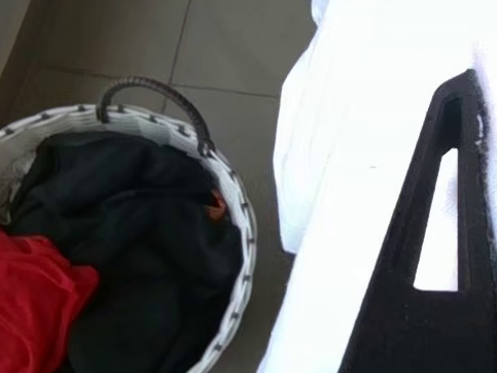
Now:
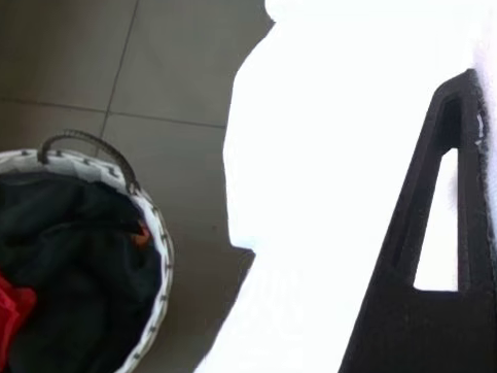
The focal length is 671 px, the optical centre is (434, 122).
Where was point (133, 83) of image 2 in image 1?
[196, 52]
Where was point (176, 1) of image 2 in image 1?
out of view
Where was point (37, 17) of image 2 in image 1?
out of view
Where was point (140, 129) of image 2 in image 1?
[205, 101]
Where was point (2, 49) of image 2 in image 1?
[55, 17]
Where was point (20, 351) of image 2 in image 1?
[79, 342]
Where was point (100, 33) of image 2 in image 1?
out of view
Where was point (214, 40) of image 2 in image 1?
[282, 5]
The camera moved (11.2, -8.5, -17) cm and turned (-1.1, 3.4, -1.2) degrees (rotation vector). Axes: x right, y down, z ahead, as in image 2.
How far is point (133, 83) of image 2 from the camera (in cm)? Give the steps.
In image 1: (196, 52)
Lens distortion: small
Without the rotation = (196, 52) rotated by (1.1, -3.4, 1.2) degrees = (151, 32)
Parallax in y = 32 - 83 = -51 px
Pixels from centre = 32 - 122 = -90 px
Depth = (focal length · move down - pixels from centre · move ahead) / parallax = (671 · (-8.5) - (-90) · (-17)) / (-51) = (-5703.5 - 1530) / (-51) = -7233.5 / (-51) = 141.8 cm
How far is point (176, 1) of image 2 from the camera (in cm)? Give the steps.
In image 1: out of view, so can't triangulate
Estimated depth ≈ 149.3 cm
